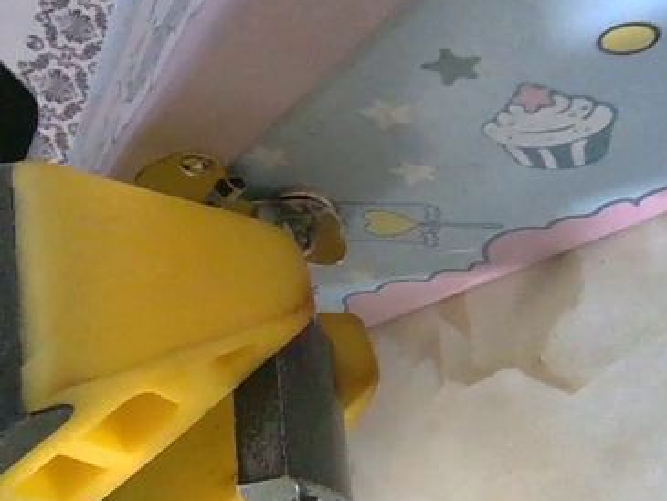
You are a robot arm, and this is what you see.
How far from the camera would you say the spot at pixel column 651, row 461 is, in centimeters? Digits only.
10.2

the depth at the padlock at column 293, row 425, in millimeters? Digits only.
98

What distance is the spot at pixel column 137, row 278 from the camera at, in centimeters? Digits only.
8.7

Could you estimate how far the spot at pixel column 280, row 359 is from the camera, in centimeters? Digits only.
10.2

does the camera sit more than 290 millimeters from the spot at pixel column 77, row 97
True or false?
true

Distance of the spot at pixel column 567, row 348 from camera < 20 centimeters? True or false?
true

